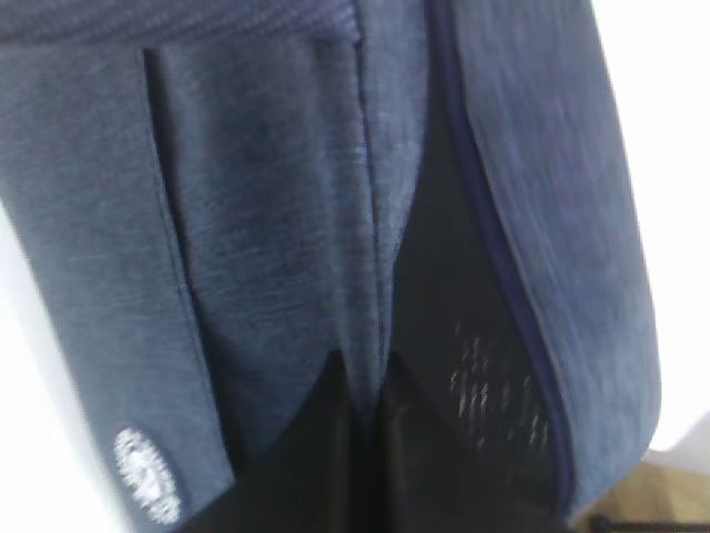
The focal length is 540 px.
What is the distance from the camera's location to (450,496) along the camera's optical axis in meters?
0.068

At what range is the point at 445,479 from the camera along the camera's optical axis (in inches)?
2.85

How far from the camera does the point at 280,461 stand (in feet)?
0.253

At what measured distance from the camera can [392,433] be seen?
0.085 meters

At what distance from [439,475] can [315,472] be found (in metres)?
0.017

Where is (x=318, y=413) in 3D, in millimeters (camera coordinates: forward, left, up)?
(90, 6, -27)

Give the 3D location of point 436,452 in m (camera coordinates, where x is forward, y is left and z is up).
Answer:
(0.079, -0.012, -0.029)

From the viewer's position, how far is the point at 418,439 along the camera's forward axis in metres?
0.083

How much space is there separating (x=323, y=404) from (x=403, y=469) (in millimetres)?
22

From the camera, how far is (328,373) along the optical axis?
10.5 cm

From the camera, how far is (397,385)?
3.92 inches

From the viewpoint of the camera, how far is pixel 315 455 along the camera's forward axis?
0.078 meters

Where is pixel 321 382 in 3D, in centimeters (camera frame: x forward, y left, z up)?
(10.1, 0.6, -2.5)

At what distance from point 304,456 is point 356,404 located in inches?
0.80

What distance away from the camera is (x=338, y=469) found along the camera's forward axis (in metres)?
0.076

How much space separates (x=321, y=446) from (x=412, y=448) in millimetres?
13

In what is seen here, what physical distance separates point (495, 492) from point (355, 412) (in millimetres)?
32
